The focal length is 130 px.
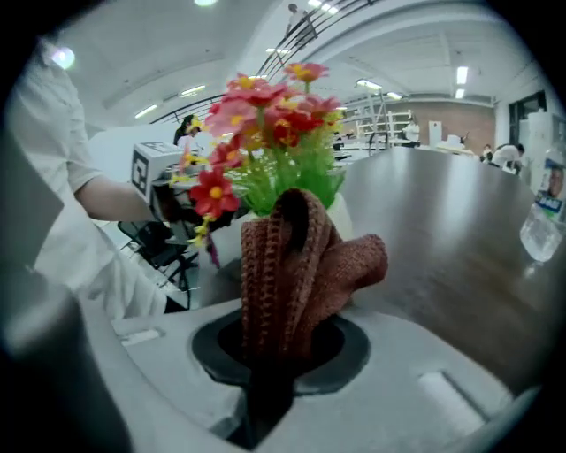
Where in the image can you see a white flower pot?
[340, 218]

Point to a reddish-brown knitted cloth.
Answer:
(300, 265)

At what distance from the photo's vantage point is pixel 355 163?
1.693 feet

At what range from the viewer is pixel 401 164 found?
407 mm

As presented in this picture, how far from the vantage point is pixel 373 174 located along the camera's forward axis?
390 millimetres

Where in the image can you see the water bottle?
[544, 213]
